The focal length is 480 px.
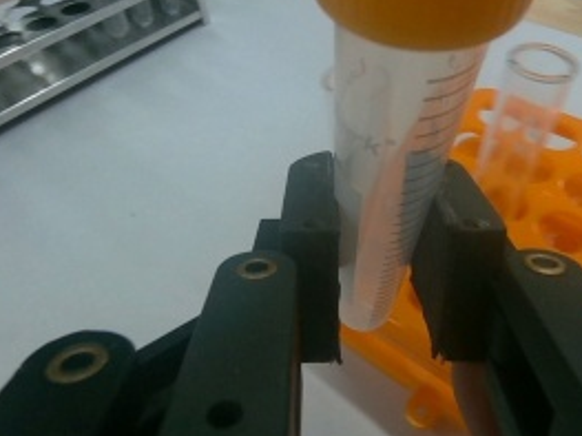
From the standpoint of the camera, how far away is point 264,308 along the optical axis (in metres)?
0.07

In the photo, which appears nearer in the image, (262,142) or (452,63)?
(452,63)

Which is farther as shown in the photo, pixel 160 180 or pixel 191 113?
pixel 191 113

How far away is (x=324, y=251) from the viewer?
7.5 cm

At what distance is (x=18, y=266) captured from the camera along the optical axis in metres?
0.24

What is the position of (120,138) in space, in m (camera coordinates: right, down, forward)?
(-0.099, -0.047, 0.292)

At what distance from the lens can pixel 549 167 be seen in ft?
0.56

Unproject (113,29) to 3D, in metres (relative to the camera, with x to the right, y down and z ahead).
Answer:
(-0.118, -0.127, 0.331)

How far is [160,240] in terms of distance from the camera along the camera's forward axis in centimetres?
23.6

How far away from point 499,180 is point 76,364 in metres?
0.11

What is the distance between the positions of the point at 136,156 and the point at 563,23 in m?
0.34

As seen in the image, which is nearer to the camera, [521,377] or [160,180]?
[521,377]

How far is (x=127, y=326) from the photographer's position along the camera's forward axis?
0.681 ft

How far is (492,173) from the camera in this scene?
127mm

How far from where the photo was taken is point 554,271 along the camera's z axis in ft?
0.23

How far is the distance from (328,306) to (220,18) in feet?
1.14
